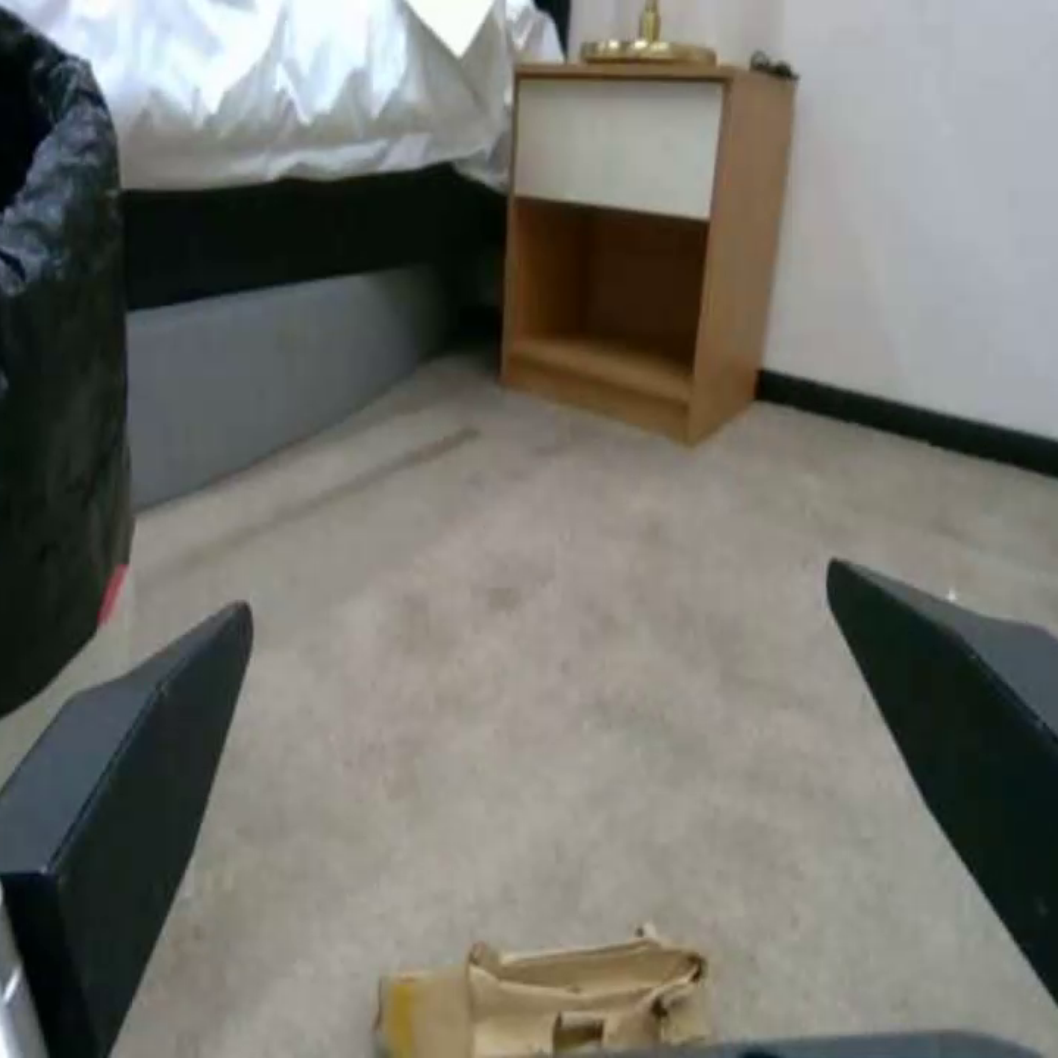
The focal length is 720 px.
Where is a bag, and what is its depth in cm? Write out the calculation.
Pixel: (619, 997)
Edge pixels: (379, 1012), (701, 982)
Apparent size = √((701 - 379)² + (1012 - 982)²) = 323 px
Actual size ≈ 17.4 cm
Depth = focal length · actual size / apparent size = 720 · 17.4 / 323 = 38.8 cm
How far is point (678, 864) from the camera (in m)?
0.519
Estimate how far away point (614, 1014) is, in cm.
38.4
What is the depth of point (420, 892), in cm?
49.0
